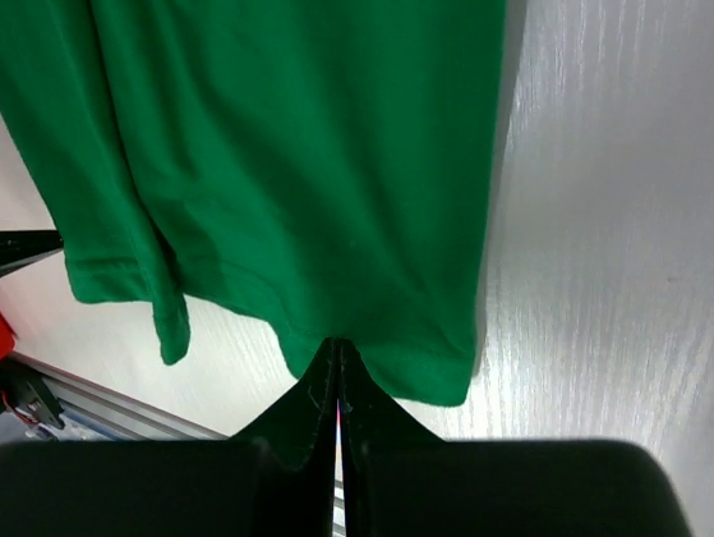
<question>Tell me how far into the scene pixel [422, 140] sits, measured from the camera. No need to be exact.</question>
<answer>12 cm</answer>
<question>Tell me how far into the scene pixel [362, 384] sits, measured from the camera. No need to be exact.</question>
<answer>11 cm</answer>
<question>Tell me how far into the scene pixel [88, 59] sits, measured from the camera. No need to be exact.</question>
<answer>15 cm</answer>
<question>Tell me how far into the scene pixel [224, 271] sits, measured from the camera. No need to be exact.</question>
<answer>18 cm</answer>
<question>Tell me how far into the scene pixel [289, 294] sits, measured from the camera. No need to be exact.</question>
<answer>16 cm</answer>
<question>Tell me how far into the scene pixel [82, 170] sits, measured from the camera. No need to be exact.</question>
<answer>20 cm</answer>
